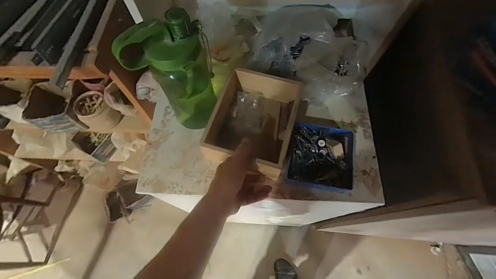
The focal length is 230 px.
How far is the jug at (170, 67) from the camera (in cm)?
45.5
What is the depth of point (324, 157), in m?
0.495
